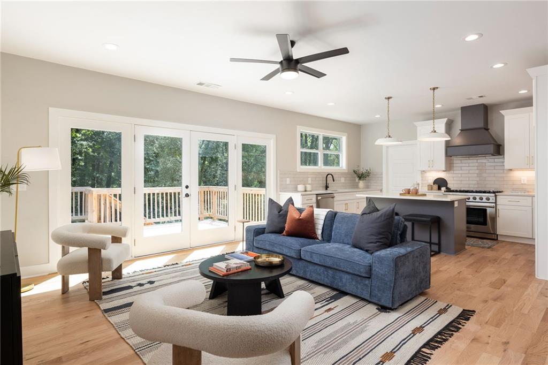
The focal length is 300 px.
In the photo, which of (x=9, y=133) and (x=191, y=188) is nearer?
(x=9, y=133)

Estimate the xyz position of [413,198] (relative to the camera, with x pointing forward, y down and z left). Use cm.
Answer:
(473, 25, -222)

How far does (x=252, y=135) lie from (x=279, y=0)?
11.5ft

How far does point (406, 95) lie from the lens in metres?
5.42

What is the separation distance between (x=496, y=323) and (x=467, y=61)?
10.2 feet

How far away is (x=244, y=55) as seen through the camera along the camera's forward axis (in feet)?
12.0

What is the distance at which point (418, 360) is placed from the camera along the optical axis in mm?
1986

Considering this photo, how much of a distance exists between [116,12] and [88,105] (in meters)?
1.89

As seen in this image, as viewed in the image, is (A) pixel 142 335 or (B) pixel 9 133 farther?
(B) pixel 9 133

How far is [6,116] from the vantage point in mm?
3514

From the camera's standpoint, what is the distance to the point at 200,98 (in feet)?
17.1

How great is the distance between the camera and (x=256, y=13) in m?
2.69

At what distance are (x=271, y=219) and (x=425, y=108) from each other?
4.53 meters

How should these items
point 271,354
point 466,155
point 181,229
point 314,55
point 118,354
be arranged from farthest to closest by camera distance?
point 466,155 → point 181,229 → point 314,55 → point 118,354 → point 271,354

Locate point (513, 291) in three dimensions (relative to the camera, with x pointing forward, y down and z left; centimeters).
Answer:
(316, 116, -254)

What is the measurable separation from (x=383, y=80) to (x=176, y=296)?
440 centimetres

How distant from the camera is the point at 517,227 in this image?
5.46 metres

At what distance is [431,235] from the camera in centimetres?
487

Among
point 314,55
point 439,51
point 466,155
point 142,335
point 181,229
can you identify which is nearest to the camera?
point 142,335

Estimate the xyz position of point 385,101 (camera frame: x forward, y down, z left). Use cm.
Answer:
(587, -159, -219)

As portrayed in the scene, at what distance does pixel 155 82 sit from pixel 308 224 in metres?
3.21

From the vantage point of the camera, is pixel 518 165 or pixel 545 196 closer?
pixel 545 196

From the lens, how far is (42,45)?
3.31 metres
